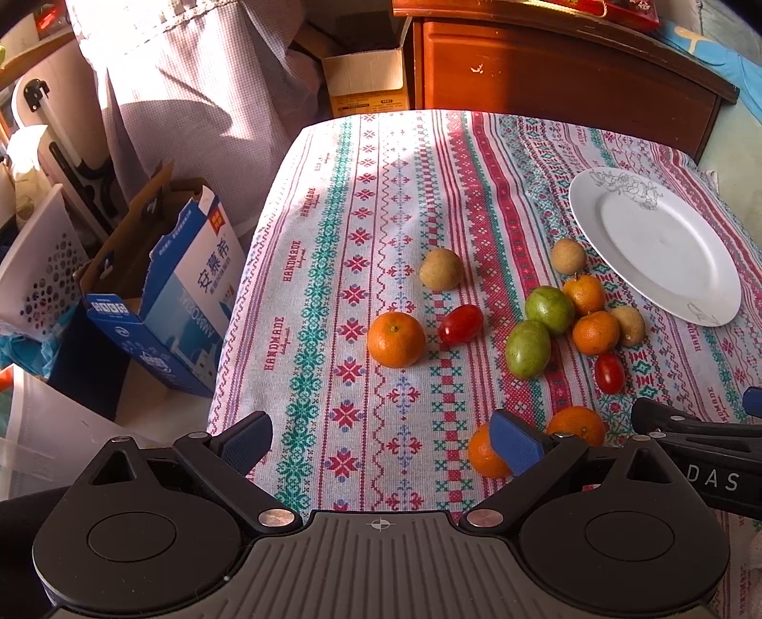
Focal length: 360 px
Operator: Across the image, toward the blue carton at (x=160, y=289), which way does the plate at (x=649, y=235) need to go? Left or right?
Robot: left
Operator: the move from the plate at (x=649, y=235) to the kiwi at (x=567, y=254) in camera left/right, up/down, forward/back? (in m)
Robot: 0.120 metres left, 0.035 metres down, 0.031 metres back
Operator: To get to the tomato at (x=458, y=327), must the plate at (x=649, y=235) move right or left in the picture?
Robot: left
Operator: Is the tomato at (x=458, y=327) a place that the blue carton at (x=160, y=289) reaches by moving closer to the camera or farther from the camera?
Robot: closer
